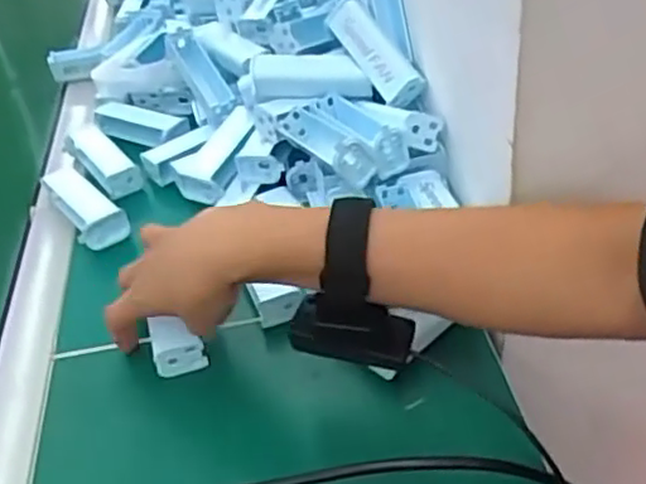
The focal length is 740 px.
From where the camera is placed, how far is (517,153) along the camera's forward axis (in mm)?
413

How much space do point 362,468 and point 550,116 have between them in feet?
0.721

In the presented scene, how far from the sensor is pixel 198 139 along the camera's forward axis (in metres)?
0.720

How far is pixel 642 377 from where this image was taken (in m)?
0.536

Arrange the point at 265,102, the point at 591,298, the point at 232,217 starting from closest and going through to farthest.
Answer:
1. the point at 591,298
2. the point at 232,217
3. the point at 265,102

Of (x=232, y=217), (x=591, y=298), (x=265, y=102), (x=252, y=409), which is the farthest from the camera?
(x=265, y=102)

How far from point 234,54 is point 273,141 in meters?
0.190

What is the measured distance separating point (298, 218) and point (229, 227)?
0.039 meters

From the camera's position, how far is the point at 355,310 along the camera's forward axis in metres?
0.408

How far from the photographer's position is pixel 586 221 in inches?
14.96

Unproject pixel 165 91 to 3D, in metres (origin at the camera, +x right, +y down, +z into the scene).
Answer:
(-0.166, -0.160, 0.793)

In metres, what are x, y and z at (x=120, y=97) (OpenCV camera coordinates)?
(-0.217, -0.155, 0.805)

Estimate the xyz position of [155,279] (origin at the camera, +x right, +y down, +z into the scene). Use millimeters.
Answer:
(-97, 22, 435)

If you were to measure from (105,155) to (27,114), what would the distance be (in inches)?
58.58

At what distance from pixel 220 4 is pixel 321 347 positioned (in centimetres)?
44.9

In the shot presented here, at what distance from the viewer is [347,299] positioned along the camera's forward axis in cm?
40.5

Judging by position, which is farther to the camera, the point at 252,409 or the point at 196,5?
the point at 196,5

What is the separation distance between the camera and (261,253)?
1.323ft

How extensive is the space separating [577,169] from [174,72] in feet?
1.540

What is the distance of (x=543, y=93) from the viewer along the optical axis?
1.320 feet

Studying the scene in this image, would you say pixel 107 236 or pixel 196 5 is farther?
pixel 196 5

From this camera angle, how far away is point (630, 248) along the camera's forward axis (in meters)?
0.360

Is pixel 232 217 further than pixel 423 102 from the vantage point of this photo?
No
